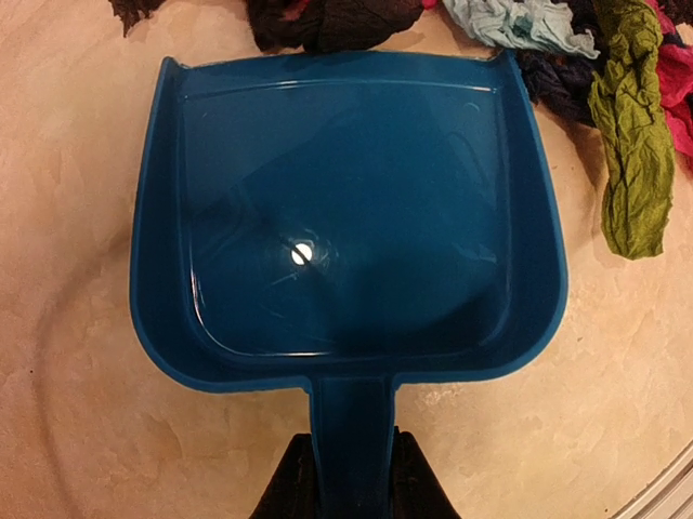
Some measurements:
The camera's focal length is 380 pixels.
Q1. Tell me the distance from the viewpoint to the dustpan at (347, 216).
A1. Estimated at 118mm.

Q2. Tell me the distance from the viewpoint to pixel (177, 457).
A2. Estimated at 118mm.

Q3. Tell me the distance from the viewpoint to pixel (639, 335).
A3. Estimated at 123mm.

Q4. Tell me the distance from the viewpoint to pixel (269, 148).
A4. Estimated at 117mm.

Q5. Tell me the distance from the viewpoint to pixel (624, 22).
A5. Estimated at 92mm.

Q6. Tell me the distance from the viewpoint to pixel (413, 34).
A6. Estimated at 124mm.

